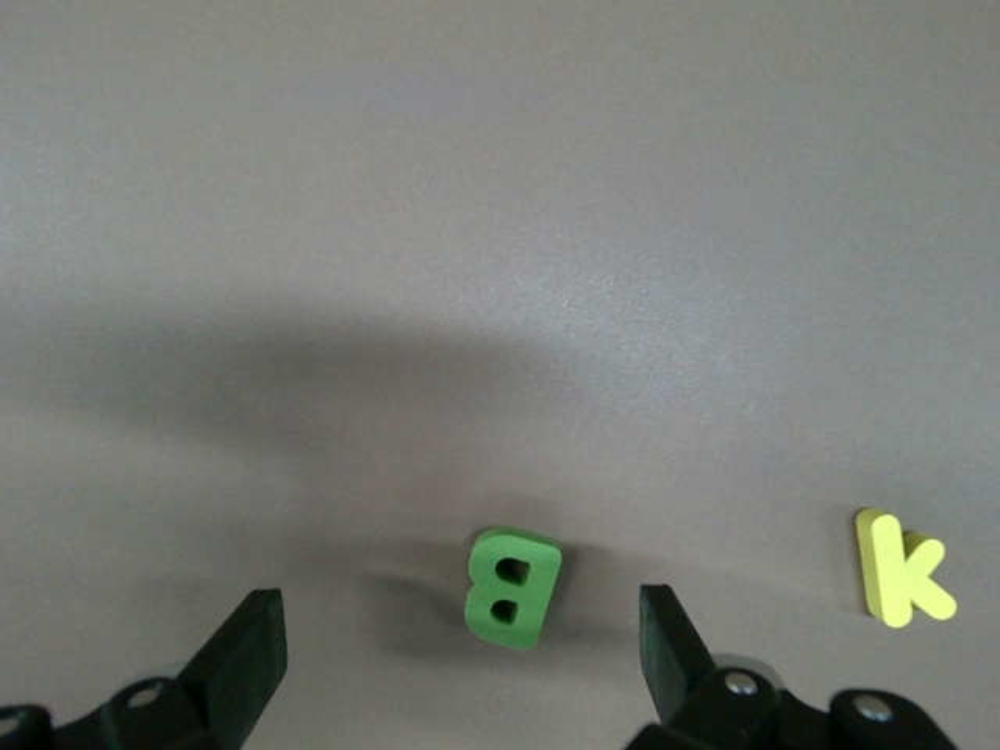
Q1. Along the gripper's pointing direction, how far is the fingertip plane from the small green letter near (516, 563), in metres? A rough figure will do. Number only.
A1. 0.01

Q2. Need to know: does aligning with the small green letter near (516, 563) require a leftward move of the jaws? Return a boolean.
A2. False

